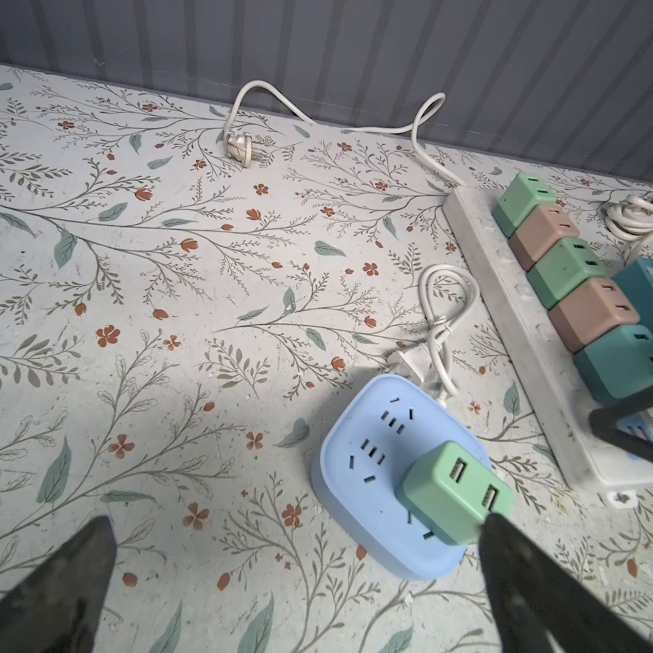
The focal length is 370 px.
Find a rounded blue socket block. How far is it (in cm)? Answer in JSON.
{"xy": [362, 504], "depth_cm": 21.1}
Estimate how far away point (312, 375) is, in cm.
28.3
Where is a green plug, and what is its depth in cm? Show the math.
Pixel: (449, 491)
Opposite edges: (426, 525), (484, 465)
Span in pixels = √((484 - 426)² + (525 - 465)²) = 83 px
Actual span ≈ 4.4 cm
Distance from the camera = focal length · actual span / span in pixels = 370 · 4.4 / 83 = 19.6 cm
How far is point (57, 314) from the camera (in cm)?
27.0
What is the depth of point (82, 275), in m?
0.291
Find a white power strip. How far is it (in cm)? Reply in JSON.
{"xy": [598, 468], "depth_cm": 25.0}
